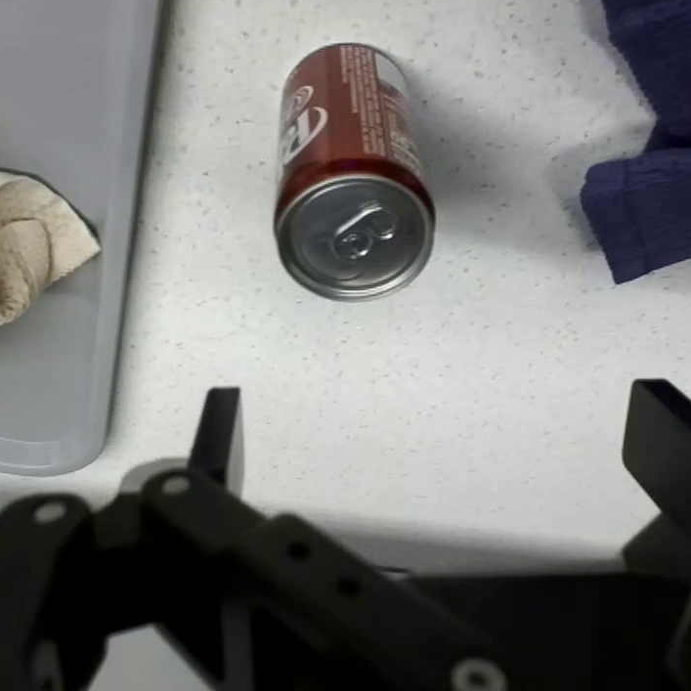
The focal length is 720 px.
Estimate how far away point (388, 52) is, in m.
0.299
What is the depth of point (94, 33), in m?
0.296
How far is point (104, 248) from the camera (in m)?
0.372
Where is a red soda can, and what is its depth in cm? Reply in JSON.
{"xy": [353, 223], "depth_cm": 23.7}
